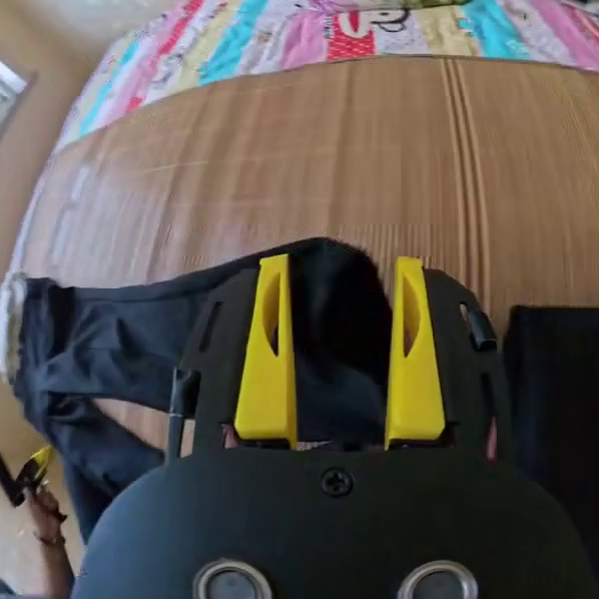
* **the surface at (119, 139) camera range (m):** 0.65
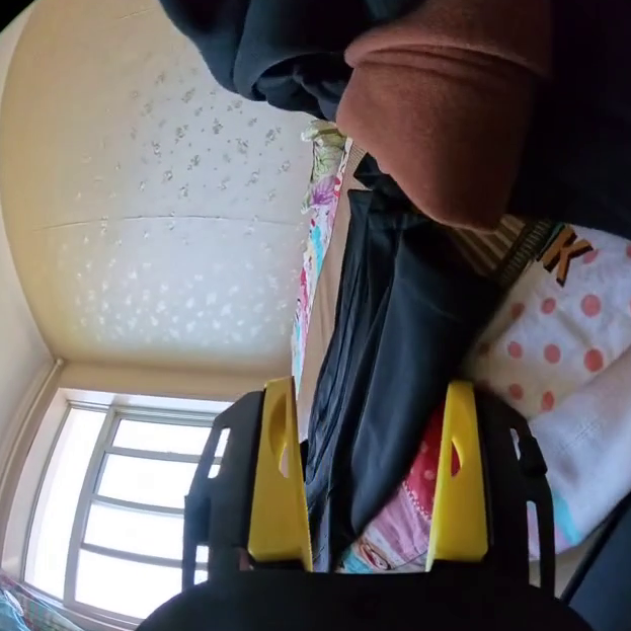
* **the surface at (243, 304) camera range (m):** 2.22
